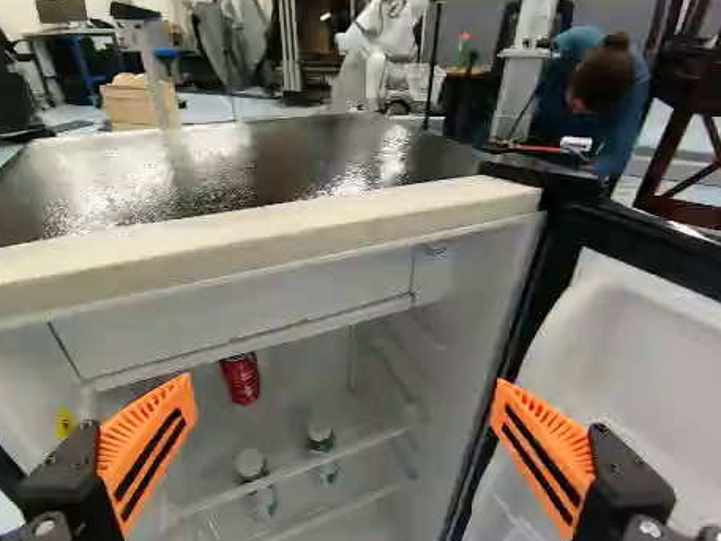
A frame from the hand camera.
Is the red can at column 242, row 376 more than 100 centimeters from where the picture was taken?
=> no
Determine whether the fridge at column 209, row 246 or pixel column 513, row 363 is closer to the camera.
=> Closer: the fridge at column 209, row 246
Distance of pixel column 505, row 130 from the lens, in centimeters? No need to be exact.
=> Somewhere near 161 centimeters.
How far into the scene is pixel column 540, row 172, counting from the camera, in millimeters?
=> Roughly 315 millimeters from the viewpoint.
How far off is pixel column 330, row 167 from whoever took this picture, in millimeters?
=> Pixel column 330, row 167 sits about 365 millimeters away.
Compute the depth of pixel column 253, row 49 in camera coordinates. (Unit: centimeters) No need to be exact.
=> 669 centimeters.
